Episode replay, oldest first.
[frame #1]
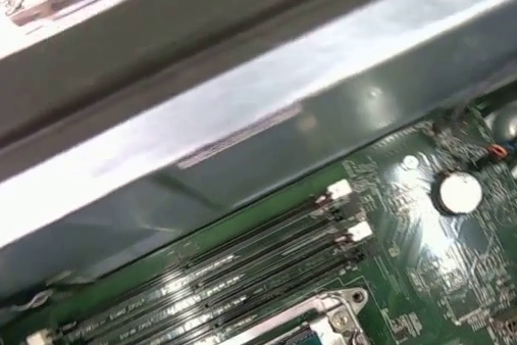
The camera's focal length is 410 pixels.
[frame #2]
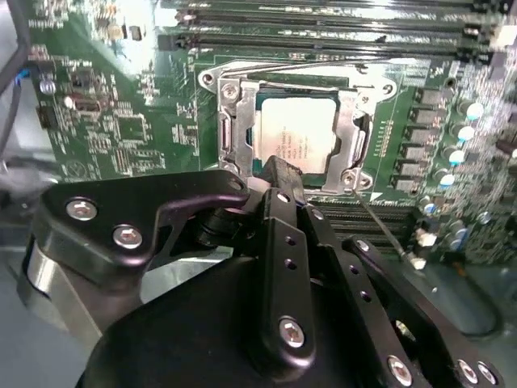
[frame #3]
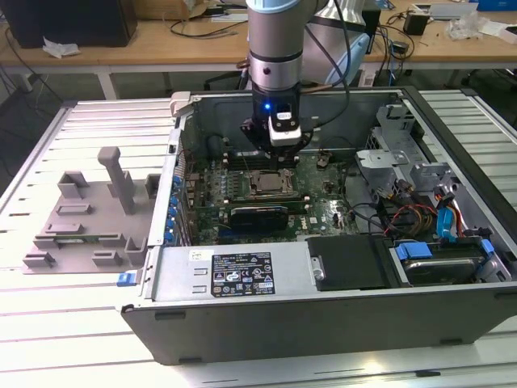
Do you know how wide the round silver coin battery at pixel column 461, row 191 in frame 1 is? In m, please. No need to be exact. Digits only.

0.02

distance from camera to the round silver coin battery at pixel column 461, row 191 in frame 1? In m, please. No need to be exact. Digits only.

0.20

